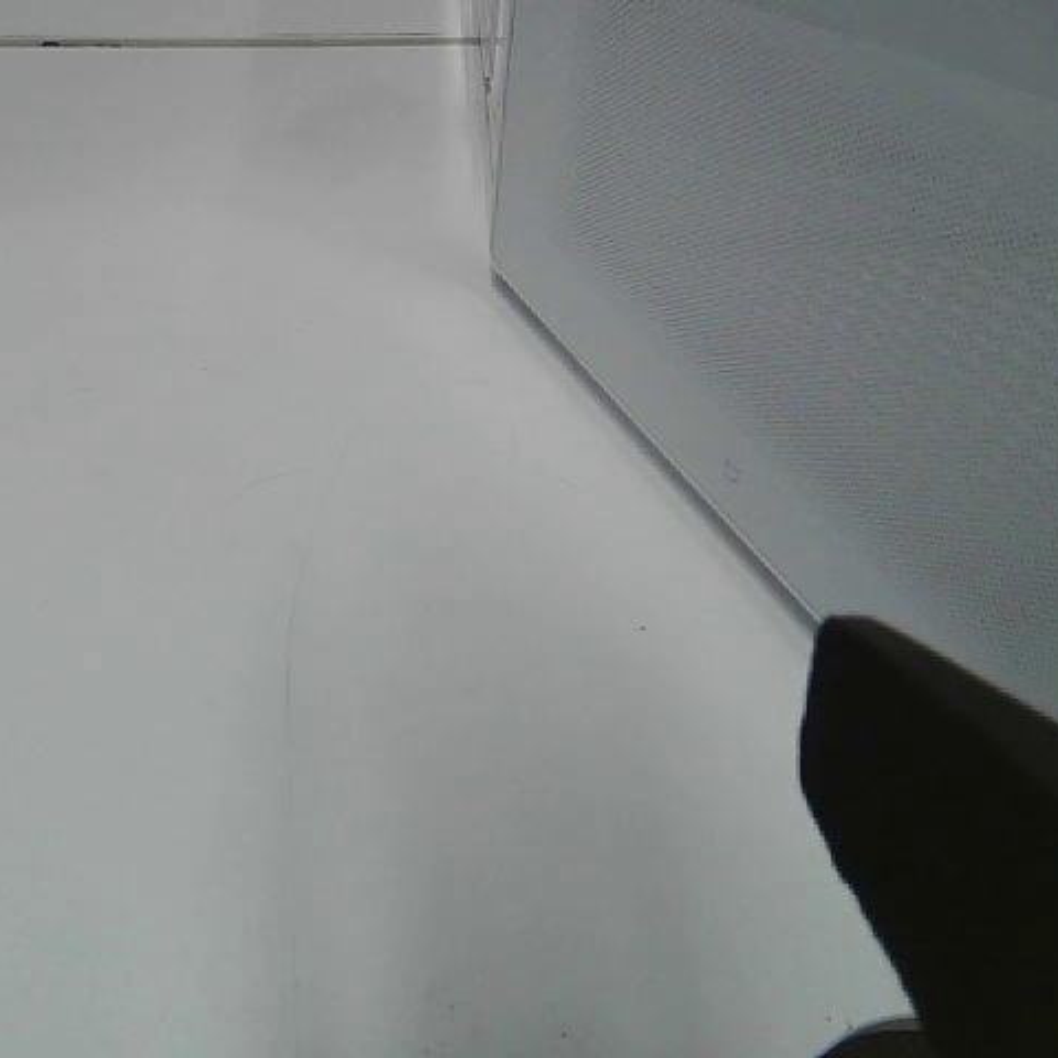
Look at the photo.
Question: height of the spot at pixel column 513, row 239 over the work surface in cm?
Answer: 3.4

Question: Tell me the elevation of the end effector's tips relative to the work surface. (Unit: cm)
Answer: 24.7

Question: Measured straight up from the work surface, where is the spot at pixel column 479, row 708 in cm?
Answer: 0.0

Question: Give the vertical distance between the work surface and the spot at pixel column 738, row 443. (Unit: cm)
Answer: 5.1

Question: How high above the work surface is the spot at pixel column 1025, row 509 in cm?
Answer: 12.1

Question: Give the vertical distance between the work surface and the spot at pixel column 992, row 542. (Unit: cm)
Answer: 10.4

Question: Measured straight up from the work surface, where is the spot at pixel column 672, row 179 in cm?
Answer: 12.6

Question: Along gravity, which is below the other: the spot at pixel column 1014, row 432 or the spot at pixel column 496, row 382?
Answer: spot at pixel column 496, row 382

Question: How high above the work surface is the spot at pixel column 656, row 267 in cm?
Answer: 8.9

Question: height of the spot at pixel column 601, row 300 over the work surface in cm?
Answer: 5.0

